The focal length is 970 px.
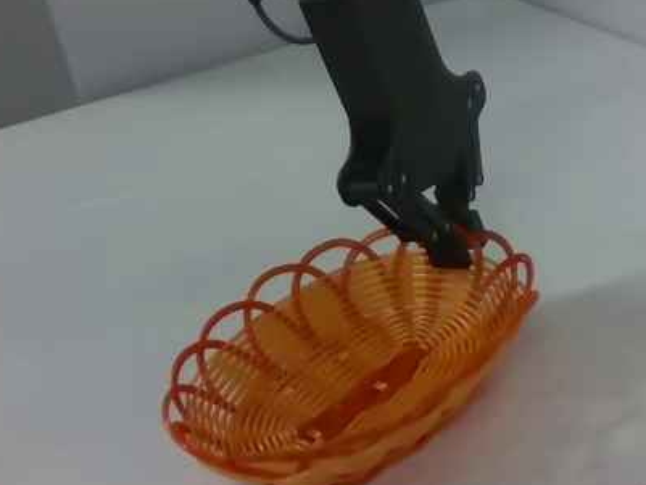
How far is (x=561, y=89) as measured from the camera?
0.70 meters

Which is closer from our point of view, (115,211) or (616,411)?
(616,411)

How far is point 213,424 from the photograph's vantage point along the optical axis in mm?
407

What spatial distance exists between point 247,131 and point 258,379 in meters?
0.35

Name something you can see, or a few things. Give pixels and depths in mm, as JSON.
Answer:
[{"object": "basket", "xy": [345, 364], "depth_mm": 436}]

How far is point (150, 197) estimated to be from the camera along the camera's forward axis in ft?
2.20

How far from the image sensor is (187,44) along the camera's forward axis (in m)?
0.88

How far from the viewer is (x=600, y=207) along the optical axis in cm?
54.7

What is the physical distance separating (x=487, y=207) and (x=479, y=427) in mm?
194

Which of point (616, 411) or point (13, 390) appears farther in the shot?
point (13, 390)

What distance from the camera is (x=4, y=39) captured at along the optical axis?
0.92 meters

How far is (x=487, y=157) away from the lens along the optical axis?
628 millimetres

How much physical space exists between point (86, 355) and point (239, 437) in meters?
0.14

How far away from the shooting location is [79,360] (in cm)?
50.7

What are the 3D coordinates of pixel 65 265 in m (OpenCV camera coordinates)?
(-0.159, 0.014, 0.603)

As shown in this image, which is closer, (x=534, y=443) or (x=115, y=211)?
(x=534, y=443)

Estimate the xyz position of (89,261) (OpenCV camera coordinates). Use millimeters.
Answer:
(-144, 12, 602)

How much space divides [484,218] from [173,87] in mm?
399
